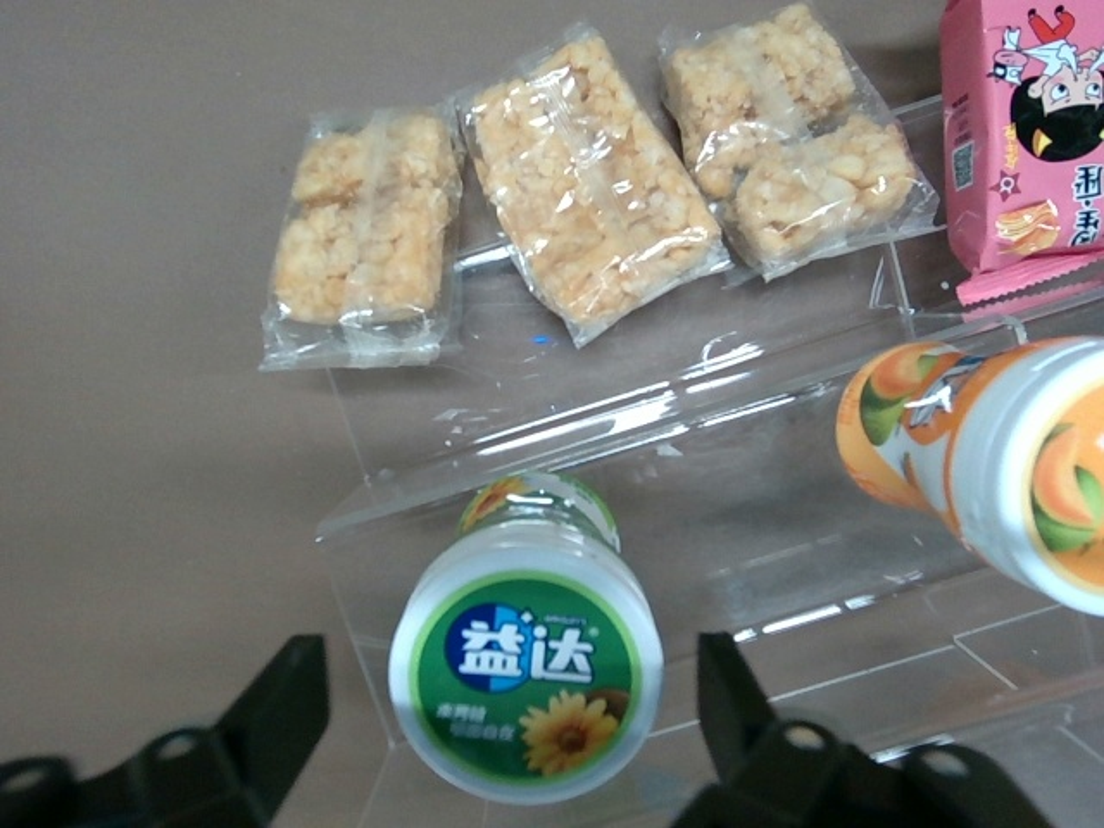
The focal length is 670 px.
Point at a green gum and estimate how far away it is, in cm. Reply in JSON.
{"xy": [525, 656], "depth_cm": 12.9}
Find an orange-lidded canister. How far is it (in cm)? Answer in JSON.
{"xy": [1009, 464], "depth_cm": 12.7}
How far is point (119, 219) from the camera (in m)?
0.29
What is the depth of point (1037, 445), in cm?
12.5
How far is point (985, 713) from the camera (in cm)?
29.6
